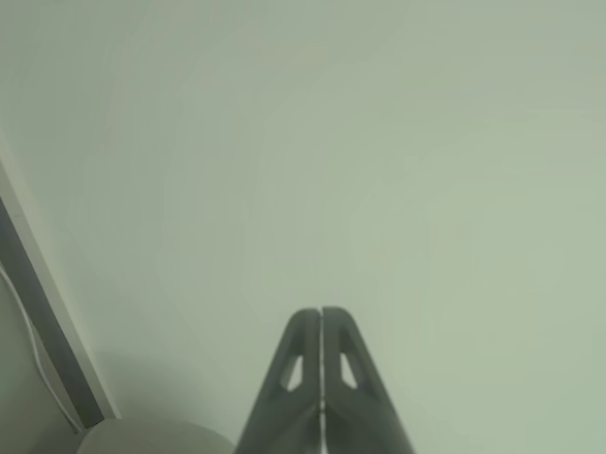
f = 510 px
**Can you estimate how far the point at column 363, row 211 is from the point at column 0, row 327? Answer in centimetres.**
56.0

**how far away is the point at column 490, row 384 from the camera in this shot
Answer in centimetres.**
78.5

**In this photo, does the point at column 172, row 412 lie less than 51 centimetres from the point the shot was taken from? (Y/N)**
N

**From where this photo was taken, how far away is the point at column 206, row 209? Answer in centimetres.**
70.2

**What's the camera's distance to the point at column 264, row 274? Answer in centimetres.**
74.1

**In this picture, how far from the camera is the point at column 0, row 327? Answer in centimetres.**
74.7

